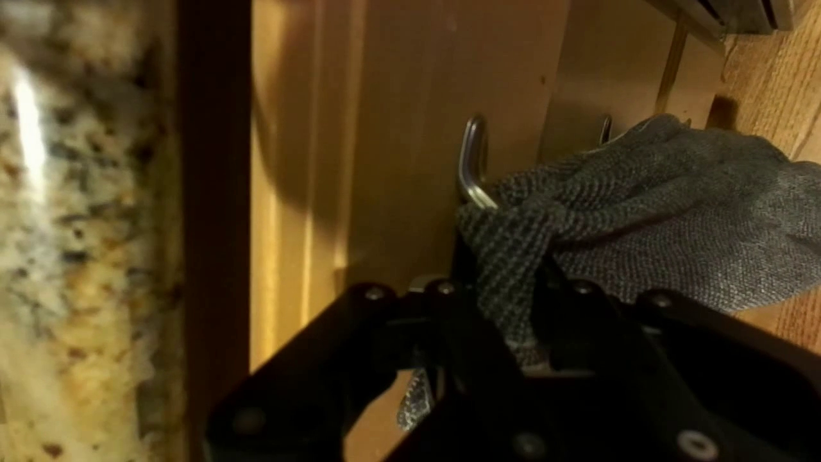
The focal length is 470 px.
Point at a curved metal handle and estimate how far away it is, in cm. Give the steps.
Location: (474, 138)
Endpoints: (467, 122), (479, 206)
Size in the image = sqrt((479 - 467)^2 + (206 - 122)^2) = 85 px
True size ≈ 2.9 cm
Distance from the camera = focal length * true size / size in the image = 470 * 2.9 / 85 = 16.0 cm
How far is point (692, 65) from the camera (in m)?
0.502
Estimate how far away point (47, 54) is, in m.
0.075
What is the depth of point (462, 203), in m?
0.171
